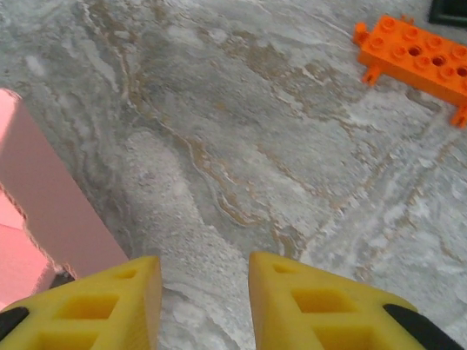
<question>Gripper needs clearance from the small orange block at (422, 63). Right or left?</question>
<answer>Left.</answer>
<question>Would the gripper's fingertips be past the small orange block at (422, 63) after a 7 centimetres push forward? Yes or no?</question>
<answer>No.</answer>
